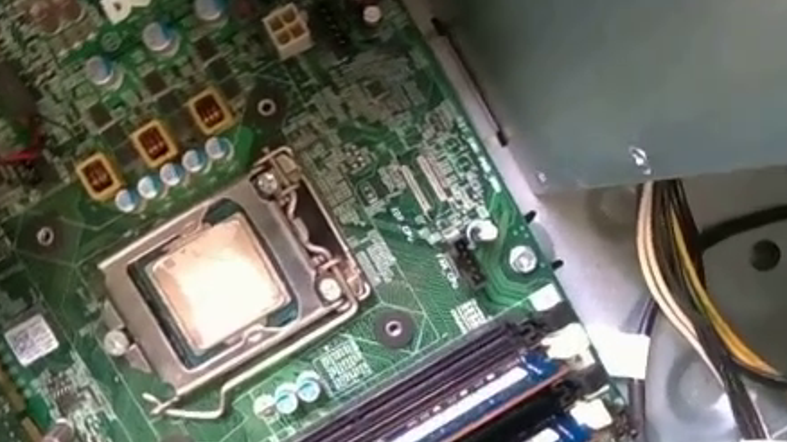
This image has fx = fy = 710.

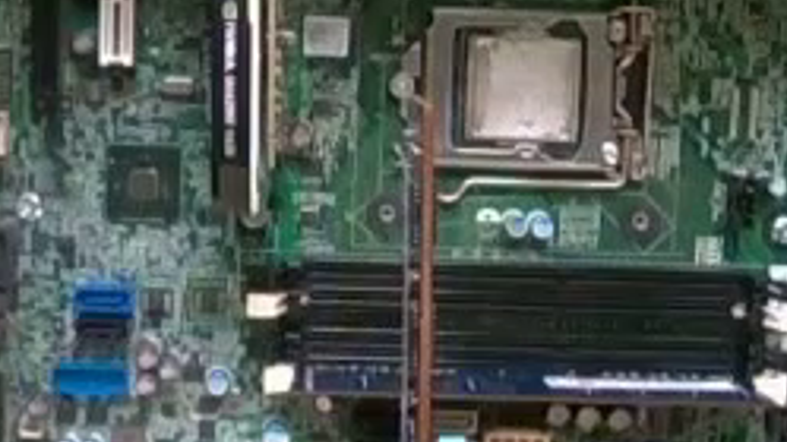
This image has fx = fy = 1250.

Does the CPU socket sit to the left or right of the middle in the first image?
left

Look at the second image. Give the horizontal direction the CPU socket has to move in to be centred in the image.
left

